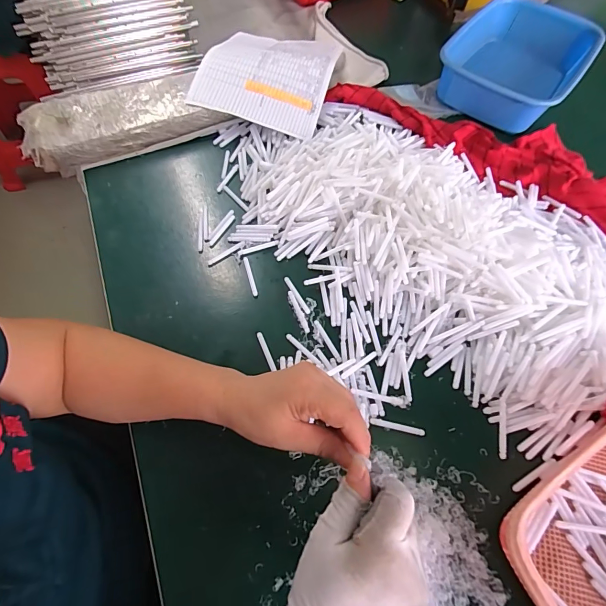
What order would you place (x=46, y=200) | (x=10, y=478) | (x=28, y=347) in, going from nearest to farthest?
(x=10, y=478)
(x=28, y=347)
(x=46, y=200)

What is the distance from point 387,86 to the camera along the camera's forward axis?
0.673 meters

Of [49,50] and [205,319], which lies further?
[49,50]

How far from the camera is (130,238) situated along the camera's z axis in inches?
19.20

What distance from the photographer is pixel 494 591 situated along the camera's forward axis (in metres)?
0.338

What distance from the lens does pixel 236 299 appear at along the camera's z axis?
0.462 m

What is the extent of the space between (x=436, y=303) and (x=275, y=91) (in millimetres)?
423

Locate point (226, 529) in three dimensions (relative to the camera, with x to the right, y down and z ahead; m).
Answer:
(-0.075, 0.220, 0.351)

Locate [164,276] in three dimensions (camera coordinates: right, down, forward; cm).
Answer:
(-17.8, -3.3, 46.6)

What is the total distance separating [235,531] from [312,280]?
0.951 feet

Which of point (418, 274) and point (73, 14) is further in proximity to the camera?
point (73, 14)

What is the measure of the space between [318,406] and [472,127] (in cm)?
56.7

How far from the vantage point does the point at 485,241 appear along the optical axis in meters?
0.463

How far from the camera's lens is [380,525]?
0.812 feet

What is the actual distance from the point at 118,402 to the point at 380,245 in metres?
0.350

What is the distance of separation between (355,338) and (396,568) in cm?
24.8

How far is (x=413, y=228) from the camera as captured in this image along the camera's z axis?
0.487 m

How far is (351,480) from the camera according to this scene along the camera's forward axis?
27.3 centimetres

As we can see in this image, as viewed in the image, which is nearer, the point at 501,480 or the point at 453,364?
the point at 501,480

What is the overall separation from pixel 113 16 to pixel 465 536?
85.3 centimetres

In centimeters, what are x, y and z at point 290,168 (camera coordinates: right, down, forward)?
(-1.9, -19.4, 53.9)

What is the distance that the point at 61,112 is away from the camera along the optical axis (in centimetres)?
52.7

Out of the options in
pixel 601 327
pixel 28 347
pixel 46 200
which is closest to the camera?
pixel 28 347
